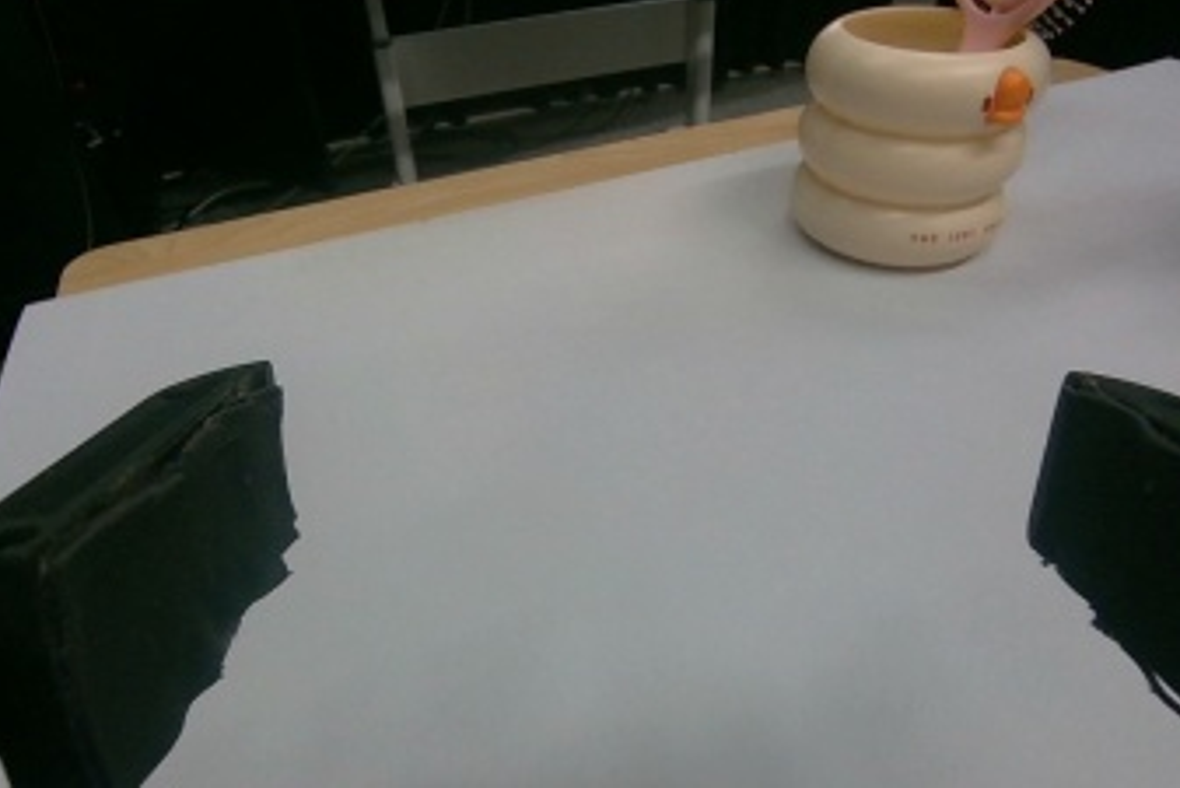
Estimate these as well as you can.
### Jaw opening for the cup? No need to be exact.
Approx. 9 centimeters.

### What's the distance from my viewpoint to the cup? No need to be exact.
Approx. 31 centimeters.

